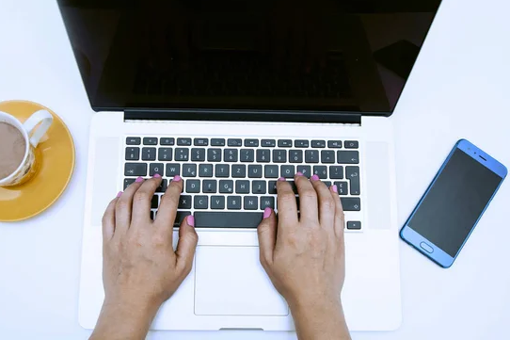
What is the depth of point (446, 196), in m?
0.669
